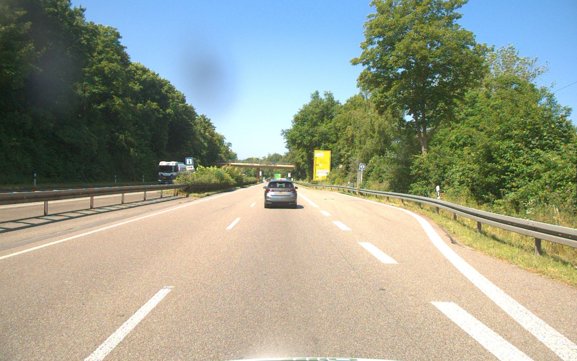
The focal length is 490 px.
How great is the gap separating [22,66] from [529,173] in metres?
31.1

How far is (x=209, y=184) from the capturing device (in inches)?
1832

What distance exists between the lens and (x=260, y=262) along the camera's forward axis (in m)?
9.05

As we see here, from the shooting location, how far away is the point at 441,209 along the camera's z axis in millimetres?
22573

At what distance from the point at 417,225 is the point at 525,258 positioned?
22.2ft

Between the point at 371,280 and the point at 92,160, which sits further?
the point at 92,160

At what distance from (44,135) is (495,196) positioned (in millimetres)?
46179

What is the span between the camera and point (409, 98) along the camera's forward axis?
29.0 meters

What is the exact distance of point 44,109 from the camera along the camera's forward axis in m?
50.9

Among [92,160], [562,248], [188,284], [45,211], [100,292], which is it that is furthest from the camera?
[92,160]

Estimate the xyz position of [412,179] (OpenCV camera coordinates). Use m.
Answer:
(8.36, 0.10, 34.04)

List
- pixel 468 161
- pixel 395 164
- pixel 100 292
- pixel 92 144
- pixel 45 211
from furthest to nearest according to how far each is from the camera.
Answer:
1. pixel 92 144
2. pixel 395 164
3. pixel 468 161
4. pixel 45 211
5. pixel 100 292

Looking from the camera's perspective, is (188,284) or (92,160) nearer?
(188,284)

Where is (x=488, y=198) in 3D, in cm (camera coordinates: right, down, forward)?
(768, 79, 1908)

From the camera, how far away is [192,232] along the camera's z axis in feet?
45.0

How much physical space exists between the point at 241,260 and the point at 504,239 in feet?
22.4

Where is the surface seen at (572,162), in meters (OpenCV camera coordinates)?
(7.25, -0.37, 12.57)

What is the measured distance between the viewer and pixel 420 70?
2778 centimetres

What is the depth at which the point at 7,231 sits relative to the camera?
12770mm

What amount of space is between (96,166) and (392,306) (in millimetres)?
59872

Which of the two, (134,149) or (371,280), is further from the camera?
(134,149)

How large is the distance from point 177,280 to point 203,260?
1.71 meters

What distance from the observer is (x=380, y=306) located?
5.96 meters
